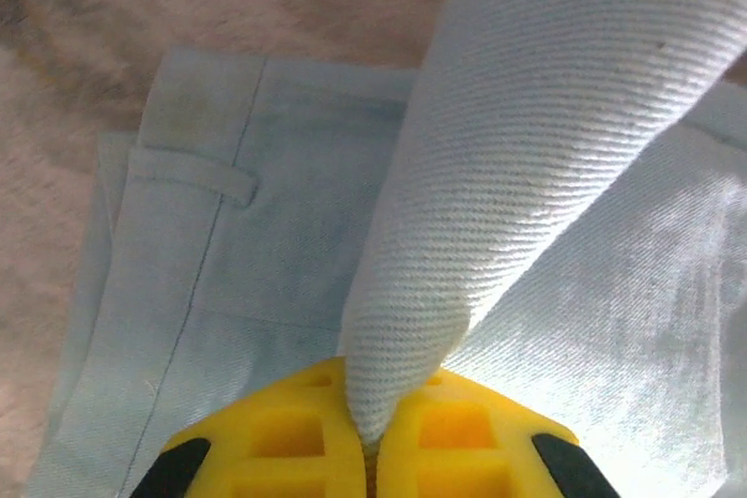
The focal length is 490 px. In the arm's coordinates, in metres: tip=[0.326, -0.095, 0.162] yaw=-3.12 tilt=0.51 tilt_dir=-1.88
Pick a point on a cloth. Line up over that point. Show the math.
Cloth: at (500, 152)
Where the gripper would land: (316, 294)
Gap right in the picture ≈ 0.015 m
Gap up in the picture ≈ 0.041 m
Picture right, in the arm's axes = (cos(yaw), sin(yaw)) = (cos(-3.12), sin(-3.12)) = (-1.000, -0.022)
Picture up, in the arm's axes = (-sin(yaw), cos(yaw)) = (0.022, -1.000)
Move = gap right × picture right + gap up × picture up = 0.015 × (-1.000, -0.022) + 0.041 × (0.022, -1.000) = (-0.014, -0.041) m
New position = tip + move = (0.326, -0.095) + (-0.014, -0.041) = (0.312, -0.136) m
Distance to move = √((-0.014)² + (-0.041)²) = 0.043 m
Lined up before moving (within 0.02 m)? 0.043 ≥ 0.02, so no
